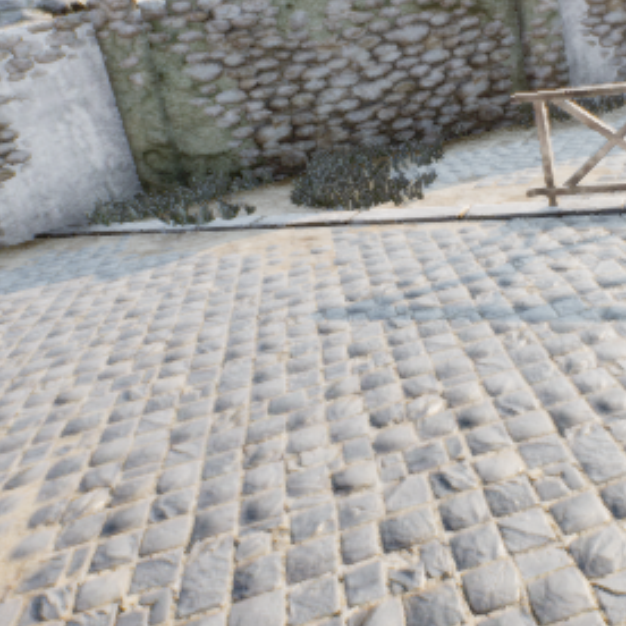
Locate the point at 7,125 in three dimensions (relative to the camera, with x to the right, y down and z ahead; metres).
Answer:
(-4.22, -2.74, 10.96)

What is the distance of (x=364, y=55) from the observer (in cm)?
1089

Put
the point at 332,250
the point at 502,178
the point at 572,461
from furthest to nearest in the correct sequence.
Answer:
the point at 502,178 > the point at 332,250 > the point at 572,461

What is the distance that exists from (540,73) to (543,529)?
9.25 metres

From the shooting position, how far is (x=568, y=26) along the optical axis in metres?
10.7

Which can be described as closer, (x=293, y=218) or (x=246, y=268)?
(x=246, y=268)

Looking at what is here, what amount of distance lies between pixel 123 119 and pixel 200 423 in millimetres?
7308

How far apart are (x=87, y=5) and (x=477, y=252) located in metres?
7.32

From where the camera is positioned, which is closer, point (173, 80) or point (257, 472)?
point (257, 472)

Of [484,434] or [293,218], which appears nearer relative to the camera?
[484,434]

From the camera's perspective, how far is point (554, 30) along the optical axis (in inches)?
418

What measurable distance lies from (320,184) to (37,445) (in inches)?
212

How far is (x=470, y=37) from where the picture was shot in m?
10.8

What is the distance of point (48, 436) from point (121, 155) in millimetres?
6722

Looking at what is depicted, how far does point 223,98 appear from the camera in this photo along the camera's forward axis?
11.1m

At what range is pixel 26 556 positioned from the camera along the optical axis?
14.7 feet

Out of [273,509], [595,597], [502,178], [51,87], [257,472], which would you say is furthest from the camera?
[51,87]

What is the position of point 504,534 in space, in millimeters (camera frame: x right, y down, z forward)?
(907, 997, 3507)

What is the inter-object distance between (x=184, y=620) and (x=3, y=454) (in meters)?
2.46

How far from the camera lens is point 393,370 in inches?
203

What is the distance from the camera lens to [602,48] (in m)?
10.9

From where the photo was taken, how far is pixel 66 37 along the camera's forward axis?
1072 cm

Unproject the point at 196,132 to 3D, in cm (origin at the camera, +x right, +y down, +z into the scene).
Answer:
(-174, -280, 1131)
